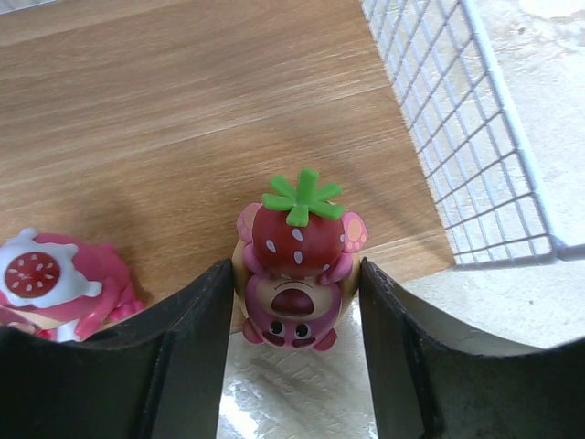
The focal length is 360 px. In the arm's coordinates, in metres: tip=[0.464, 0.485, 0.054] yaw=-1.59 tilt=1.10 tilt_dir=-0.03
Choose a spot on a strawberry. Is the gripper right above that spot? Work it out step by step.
Strawberry: at (297, 229)
Spot straight below the gripper: (296, 268)
Error right in the picture ≈ 0.001 m
Error up in the picture ≈ 0.008 m
Picture right, in the arm's axes = (cos(yaw), sin(yaw)) = (cos(-1.59), sin(-1.59)) = (-0.019, -1.000)
Picture up, in the arm's axes = (-sin(yaw), cos(yaw)) = (1.000, -0.019)
Move = error right * picture right + error up * picture up = 0.001 * (-0.019, -1.000) + 0.008 * (1.000, -0.019) = (0.008, -0.001) m
Target = tip + move = (0.464, 0.485) + (0.008, -0.001) = (0.472, 0.484) m
Length of the move = sqrt(0.008^2 + (-0.001)^2) = 0.008 m
Lined up (within 0.02 m)? 0.008 < 0.02, so yes
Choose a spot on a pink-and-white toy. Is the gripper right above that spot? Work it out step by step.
Pink-and-white toy: at (66, 285)
Spot straight below the gripper: (296, 268)
Error right in the picture ≈ -0.073 m
Error up in the picture ≈ -0.009 m
Picture right, in the arm's axes = (cos(yaw), sin(yaw)) = (cos(-1.59), sin(-1.59)) = (-0.019, -1.000)
Picture up, in the arm's axes = (-sin(yaw), cos(yaw)) = (1.000, -0.019)
Move = error right * picture right + error up * picture up = -0.073 * (-0.019, -1.000) + (-0.009) * (1.000, -0.019) = (-0.008, 0.073) m
Target = tip + move = (0.464, 0.485) + (-0.008, 0.073) = (0.456, 0.558) m
Length of the move = sqrt((-0.008)^2 + 0.073^2) = 0.073 m
Lined up (within 0.02 m)? 0.073 >= 0.02, so no
